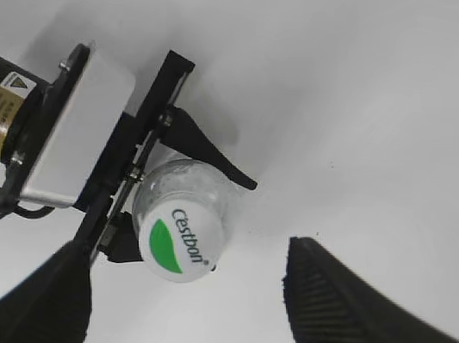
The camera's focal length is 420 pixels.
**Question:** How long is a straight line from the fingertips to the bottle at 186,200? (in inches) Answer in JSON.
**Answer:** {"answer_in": 1.7}

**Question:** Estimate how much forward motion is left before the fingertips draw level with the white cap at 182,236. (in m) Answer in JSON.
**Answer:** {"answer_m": 0.036}

